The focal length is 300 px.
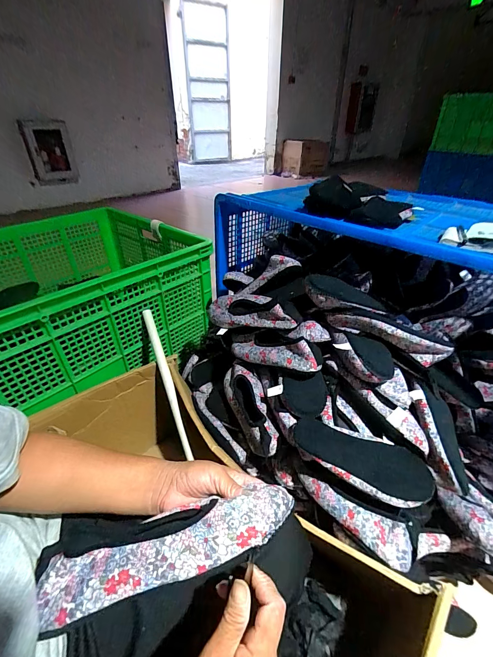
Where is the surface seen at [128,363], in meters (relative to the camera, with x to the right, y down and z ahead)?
(-0.339, 0.100, 0.869)

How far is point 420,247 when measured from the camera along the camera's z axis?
57.6cm

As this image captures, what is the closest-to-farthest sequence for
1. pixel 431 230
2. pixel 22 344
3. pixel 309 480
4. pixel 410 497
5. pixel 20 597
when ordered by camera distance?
pixel 20 597
pixel 410 497
pixel 309 480
pixel 22 344
pixel 431 230

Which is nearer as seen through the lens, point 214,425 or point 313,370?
point 313,370

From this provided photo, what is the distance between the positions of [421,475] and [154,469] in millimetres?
470

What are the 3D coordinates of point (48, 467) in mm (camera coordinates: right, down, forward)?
(-243, 171, 372)

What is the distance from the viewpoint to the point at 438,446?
574 mm

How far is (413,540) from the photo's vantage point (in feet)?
1.629

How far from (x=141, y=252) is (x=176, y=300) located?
1.360 ft

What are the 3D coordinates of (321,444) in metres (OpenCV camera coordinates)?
(0.134, 0.207, 0.539)

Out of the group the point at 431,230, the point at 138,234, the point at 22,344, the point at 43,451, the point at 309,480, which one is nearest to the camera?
the point at 43,451

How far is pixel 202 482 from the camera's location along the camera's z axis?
363 mm

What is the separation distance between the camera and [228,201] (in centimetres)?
84.0

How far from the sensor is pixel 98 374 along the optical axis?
0.813m

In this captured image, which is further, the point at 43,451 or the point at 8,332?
the point at 8,332

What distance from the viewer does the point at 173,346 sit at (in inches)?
38.63

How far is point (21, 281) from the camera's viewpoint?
1.111 meters

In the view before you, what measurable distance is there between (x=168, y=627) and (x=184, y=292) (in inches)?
29.33

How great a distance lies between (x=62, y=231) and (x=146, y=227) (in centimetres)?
36.6

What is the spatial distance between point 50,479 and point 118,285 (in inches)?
19.46

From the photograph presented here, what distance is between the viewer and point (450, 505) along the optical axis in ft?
2.034

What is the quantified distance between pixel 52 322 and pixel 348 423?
67.8cm

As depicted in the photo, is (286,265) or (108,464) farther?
(286,265)
